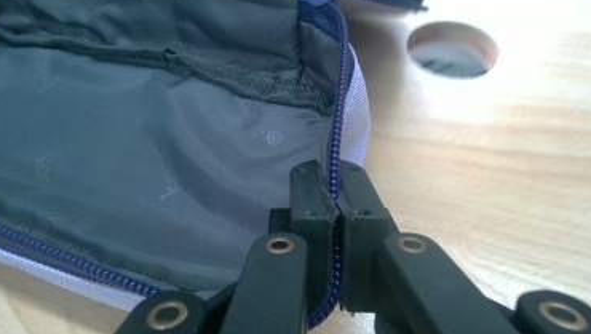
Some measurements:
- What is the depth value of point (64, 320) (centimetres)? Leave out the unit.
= 13.1
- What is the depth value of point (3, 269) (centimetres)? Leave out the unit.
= 14.4
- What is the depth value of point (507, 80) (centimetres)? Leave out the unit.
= 18.0
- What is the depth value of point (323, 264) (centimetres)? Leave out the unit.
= 7.8
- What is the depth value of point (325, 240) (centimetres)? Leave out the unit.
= 7.7
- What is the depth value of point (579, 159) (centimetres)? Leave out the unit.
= 15.2
